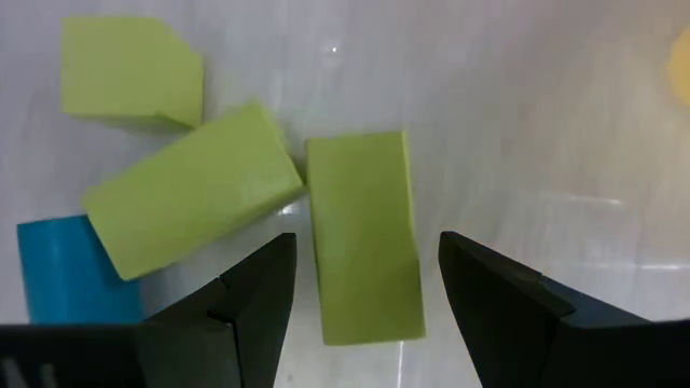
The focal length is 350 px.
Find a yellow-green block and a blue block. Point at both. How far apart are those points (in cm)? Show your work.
Yellow-green block: pixel (362, 237), depth: about 10.6 cm
Blue block: pixel (70, 268), depth: about 10.5 cm
Difference in the image plane: about 8.9 cm
Depth difference = 10.6 - 10.5 = 0.1 cm
Straight-line distance = sqrt(difference in the image plane^2 + depth difference^2) = sqrt(8.9^2 + 0.1^2) = 8.9 cm
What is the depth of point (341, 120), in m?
0.13
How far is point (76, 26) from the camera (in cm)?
10.4
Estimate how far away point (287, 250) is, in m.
0.09
